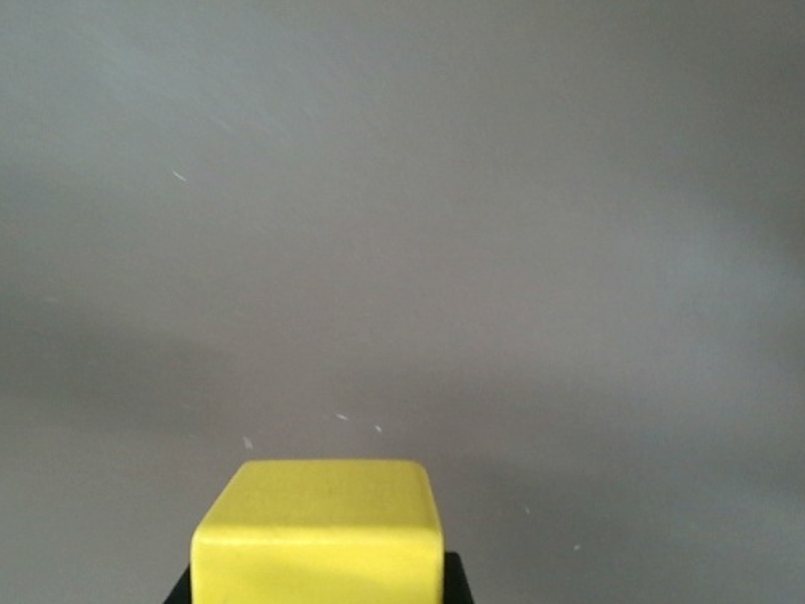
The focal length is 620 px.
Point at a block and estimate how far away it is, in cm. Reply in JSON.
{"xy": [317, 553], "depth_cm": 12.1}
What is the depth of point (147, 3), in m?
0.297
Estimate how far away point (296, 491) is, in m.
0.145
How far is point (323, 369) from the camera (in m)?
0.332
